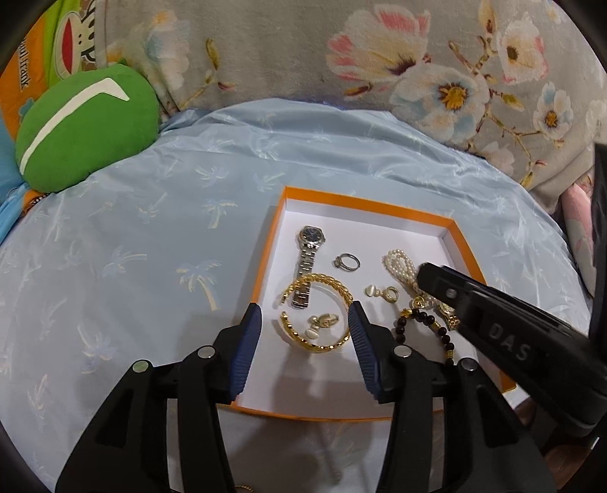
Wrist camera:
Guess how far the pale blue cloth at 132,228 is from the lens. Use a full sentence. From where the picture was taken, the pale blue cloth at 132,228 is about 20.8 centimeters away.
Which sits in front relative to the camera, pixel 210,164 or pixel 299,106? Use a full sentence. Comparing how far pixel 210,164 and pixel 299,106 are from the camera, the nearer is pixel 210,164.
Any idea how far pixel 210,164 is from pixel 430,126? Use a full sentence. A string stretched from pixel 210,164 to pixel 430,126 would measure 43.4 centimeters.
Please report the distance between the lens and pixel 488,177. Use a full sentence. Measured from the camera, pixel 488,177 is 36.9 centimeters away.
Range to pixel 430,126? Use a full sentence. From where the picture was taken, pixel 430,126 is about 39.4 centimeters away.
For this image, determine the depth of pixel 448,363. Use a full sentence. The camera sees pixel 448,363 at a depth of 14.3 centimeters.
